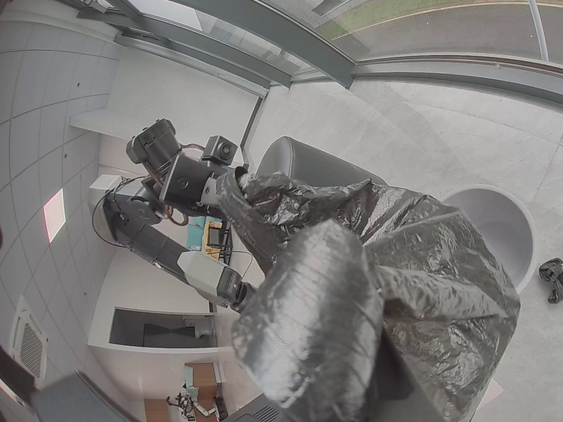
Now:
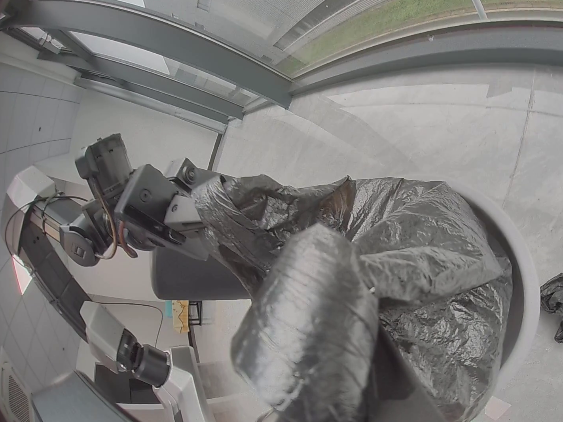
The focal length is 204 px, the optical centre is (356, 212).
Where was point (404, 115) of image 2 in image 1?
[466, 124]
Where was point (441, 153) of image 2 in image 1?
[492, 161]
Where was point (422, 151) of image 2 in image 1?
[478, 157]
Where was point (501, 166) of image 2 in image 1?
[532, 180]
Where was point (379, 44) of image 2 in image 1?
[450, 56]
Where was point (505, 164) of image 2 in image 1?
[534, 179]
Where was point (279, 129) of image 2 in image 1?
[338, 107]
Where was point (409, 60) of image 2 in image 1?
[476, 78]
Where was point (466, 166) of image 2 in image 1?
[508, 175]
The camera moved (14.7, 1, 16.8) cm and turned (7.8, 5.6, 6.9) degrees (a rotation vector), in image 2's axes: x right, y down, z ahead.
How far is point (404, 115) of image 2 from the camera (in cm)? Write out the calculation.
Same point in image 1: (466, 124)
Lens distortion: too large to triangulate
Estimated depth ≈ 50.4 cm
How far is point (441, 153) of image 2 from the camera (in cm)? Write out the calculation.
Same point in image 1: (492, 161)
Lens distortion: too large to triangulate
Estimated depth ≈ 41.7 cm
